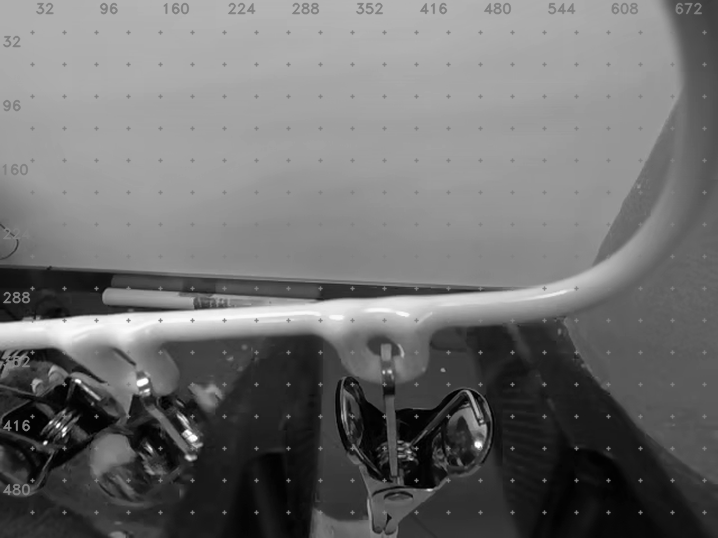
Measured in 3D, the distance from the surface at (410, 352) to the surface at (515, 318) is 0.8 in.
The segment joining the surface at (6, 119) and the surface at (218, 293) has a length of 21.8 in.
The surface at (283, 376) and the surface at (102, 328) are 1.6 in apart.
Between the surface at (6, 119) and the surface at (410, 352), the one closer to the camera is the surface at (410, 352).
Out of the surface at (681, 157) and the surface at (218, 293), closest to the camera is the surface at (681, 157).
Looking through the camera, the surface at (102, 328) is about 3.3 in away.
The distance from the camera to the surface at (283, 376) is 2.7 in.
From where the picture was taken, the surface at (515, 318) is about 3.0 in away.
